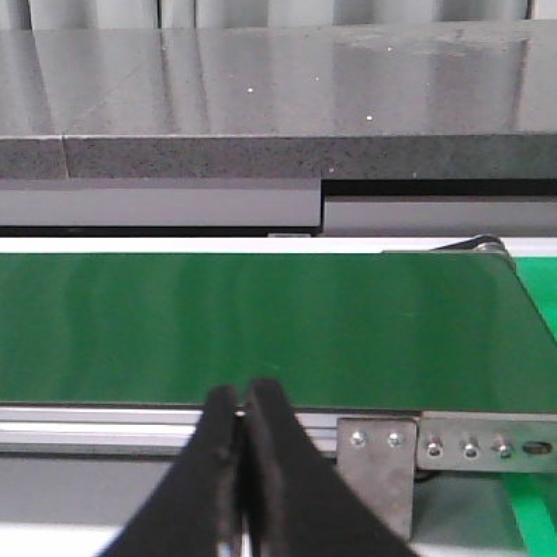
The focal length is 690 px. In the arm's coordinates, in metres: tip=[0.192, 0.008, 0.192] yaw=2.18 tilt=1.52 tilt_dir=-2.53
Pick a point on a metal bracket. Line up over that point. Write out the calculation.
Metal bracket: at (374, 446)
Spot straight below the gripper: below the picture
Gap right in the picture ≈ 0.053 m
Gap up in the picture ≈ 0.146 m
Picture right, in the arm's axes = (cos(yaw), sin(yaw)) = (cos(2.18), sin(2.18)) = (-0.572, 0.820)
Picture up, in the arm's axes = (-sin(yaw), cos(yaw)) = (-0.820, -0.572)
Move = gap right * picture right + gap up * picture up = 0.053 * (-0.572, 0.820) + 0.146 * (-0.820, -0.572) = (-0.150, -0.040) m
New position = tip + move = (0.192, 0.008) + (-0.150, -0.040) = (0.042, -0.032) m
Distance to move = sqrt((-0.150)^2 + (-0.040)^2) = 0.155 m
Lined up to begin with (within 0.02 m)? 0.155 >= 0.02, so no
